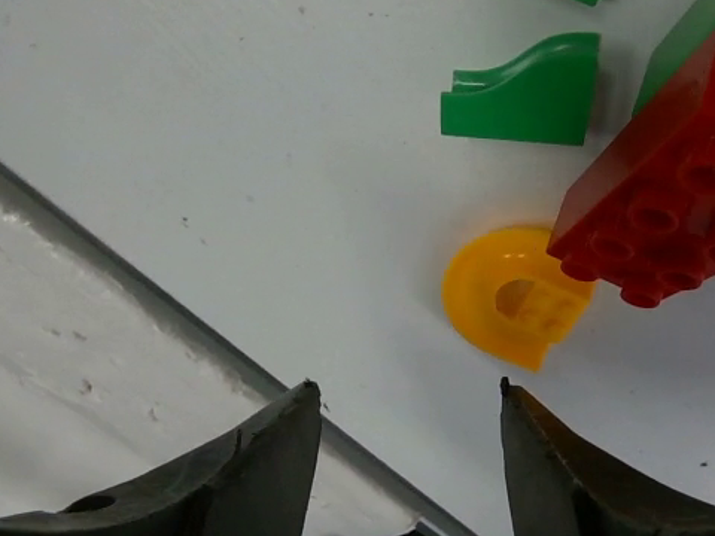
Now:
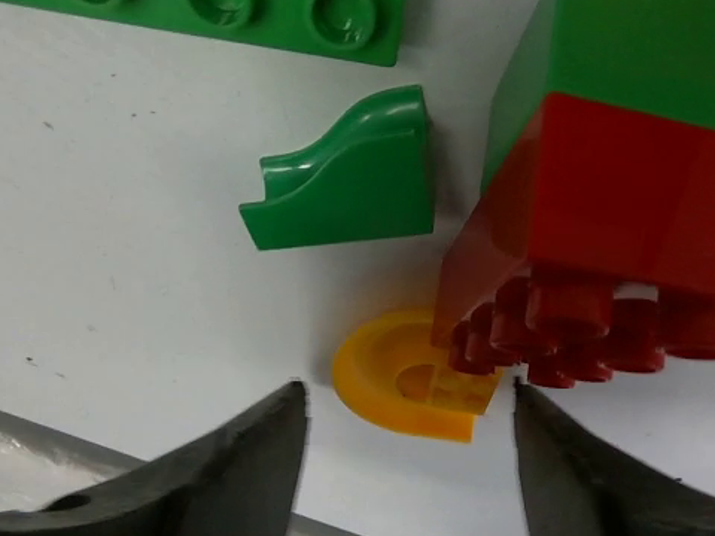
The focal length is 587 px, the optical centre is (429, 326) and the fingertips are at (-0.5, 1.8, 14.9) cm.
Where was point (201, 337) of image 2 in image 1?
[344, 225]
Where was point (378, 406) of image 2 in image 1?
[472, 318]
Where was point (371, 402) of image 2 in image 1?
[467, 314]
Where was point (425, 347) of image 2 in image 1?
[533, 259]
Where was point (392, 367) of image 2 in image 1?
[496, 279]
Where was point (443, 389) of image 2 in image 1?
[531, 309]
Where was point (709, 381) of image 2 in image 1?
out of view
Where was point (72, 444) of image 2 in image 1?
[180, 315]
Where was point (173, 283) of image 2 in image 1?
[340, 169]
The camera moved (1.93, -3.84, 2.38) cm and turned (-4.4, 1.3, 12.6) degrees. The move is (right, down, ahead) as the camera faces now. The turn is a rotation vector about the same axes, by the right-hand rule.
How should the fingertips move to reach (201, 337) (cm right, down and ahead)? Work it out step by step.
Same point in image 1: (344, 225)
Lens distortion: small
Without the rotation = (344, 225) rotated by (4.4, -1.3, -12.6) degrees = (304, 201)
Parallax in y = 201 - 337 = -136 px
Pixels from centre = 201 - 326 = -125 px
Depth = (focal length * move down - pixels from centre * move ahead) / parallax = (587 * (-3.84) - (-125) * 2.38) / (-136) = (-2254.08 - (-297.5)) / (-136) = -1956.58 / (-136) = 14.4 cm
Right of the camera = (x - centre x) * depth / focal length = (201 - 429) * 14.4 / 587 = -5.6 cm
Down from the camera = (y - centre y) * depth / focal length = (337 - 326) * 14.4 / 587 = 0.3 cm
From the fingertips = (right, down, depth) - fingertips = (-5.6, 0.3, 14.4) - (-0.5, 1.8, 14.9) = (-5.1, -1.5, -0.5) cm
Between the fingers? no
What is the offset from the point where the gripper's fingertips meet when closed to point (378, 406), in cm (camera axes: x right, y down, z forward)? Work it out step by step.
Same point in image 1: (472, 318)
Lens distortion: small
Without the rotation = (472, 318) rotated by (4.4, -1.3, -12.6) degrees = (451, 265)
Parallax in y = 265 - 406 = -141 px
Pixels from centre = 265 - 326 = -61 px
Depth = (focal length * move down - pixels from centre * move ahead) / parallax = (587 * (-3.84) - (-61) * 2.38) / (-141) = (-2254.08 - (-145.18)) / (-141) = -2108.9 / (-141) = 15.0 cm
Right of the camera = (x - centre x) * depth / focal length = (378 - 429) * 15.0 / 587 = -1.3 cm
Down from the camera = (y - centre y) * depth / focal length = (406 - 326) * 15.0 / 587 = 2.0 cm
From the fingertips = (right, down, depth) - fingertips = (-1.3, 2.0, 15.0) - (-0.5, 1.8, 14.9) = (-0.8, 0.2, 0.1) cm
Between the fingers? yes
